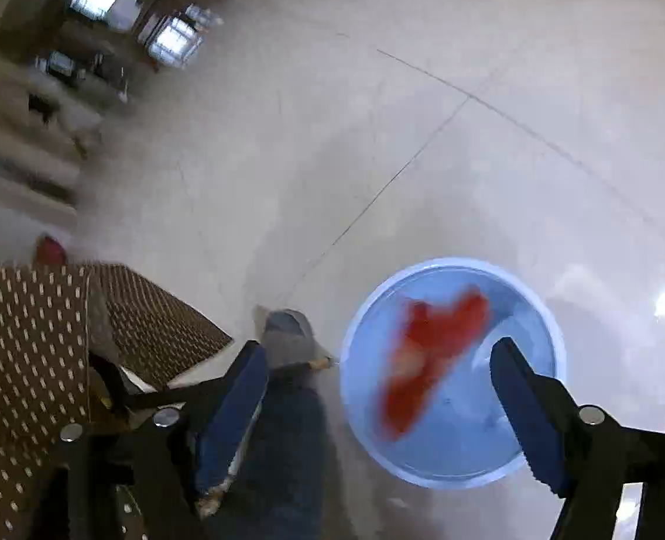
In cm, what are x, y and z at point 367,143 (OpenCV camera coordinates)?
(8.6, -32.6, 88.9)

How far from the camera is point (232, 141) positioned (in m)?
1.30

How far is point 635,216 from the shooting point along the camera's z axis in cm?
48.1

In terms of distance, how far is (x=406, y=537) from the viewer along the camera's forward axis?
59.5 cm

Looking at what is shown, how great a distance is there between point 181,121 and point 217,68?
0.34 metres

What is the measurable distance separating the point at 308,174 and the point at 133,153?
5.995ft

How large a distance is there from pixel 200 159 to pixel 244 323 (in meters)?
0.81

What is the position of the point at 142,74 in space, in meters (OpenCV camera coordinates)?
(-1.965, -1.890, 2.872)

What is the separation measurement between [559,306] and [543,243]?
123 millimetres

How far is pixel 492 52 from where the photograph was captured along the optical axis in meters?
0.73

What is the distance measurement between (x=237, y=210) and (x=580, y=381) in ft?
3.47

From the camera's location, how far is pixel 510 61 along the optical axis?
2.279 ft

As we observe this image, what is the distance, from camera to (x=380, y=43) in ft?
3.17

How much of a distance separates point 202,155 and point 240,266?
2.142 ft

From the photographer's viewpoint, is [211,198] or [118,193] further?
[118,193]

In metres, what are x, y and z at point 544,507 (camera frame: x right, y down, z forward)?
(0.361, 0.437, 0.463)

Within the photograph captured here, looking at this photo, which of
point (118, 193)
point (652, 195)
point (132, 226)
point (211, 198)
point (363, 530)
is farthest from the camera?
point (118, 193)

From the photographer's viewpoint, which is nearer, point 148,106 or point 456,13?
point 456,13

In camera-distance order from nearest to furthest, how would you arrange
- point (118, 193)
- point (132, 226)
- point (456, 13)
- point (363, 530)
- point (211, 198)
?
1. point (363, 530)
2. point (456, 13)
3. point (211, 198)
4. point (132, 226)
5. point (118, 193)

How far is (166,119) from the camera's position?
189.6 centimetres

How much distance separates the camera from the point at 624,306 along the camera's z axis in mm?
471

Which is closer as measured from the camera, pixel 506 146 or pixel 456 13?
pixel 506 146

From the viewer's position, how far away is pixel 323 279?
2.852 feet
